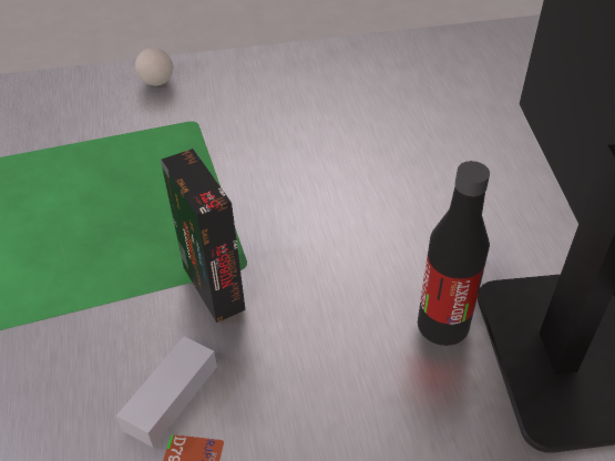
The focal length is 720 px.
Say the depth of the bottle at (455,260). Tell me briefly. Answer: The depth is 69.7 centimetres.
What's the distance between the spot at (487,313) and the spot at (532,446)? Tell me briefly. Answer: Close to 16.3 centimetres.
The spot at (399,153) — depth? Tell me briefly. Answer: Close to 102.7 centimetres.
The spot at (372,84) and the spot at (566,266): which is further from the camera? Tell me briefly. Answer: That's the spot at (372,84).
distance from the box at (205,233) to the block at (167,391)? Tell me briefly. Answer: roughly 16.3 centimetres
